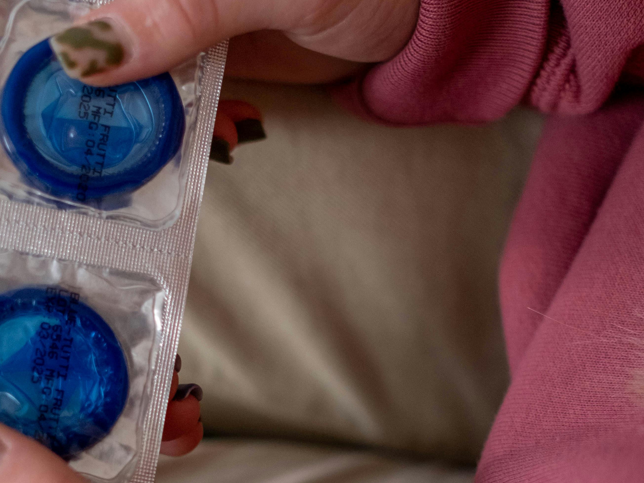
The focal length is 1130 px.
Checking: how far is the blue condom at (87, 128) from the clear blister pack at (58, 241)? -> It comes to 1.0 inches.
What length does the blue condom at (87, 128) have? -> Estimated 1.6 inches.
Depth reading at the blue condom at (87, 128)? -> Roughly 10.0 inches.
